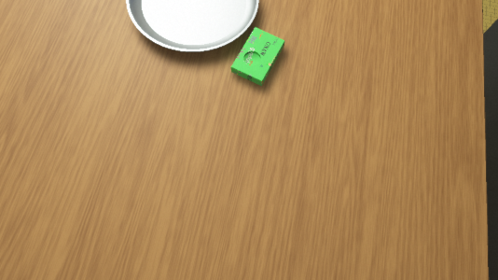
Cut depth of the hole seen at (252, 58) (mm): 4 millimetres
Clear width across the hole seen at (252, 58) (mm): 21 millimetres
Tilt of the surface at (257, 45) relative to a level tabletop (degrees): 0°
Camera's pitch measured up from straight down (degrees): 20°
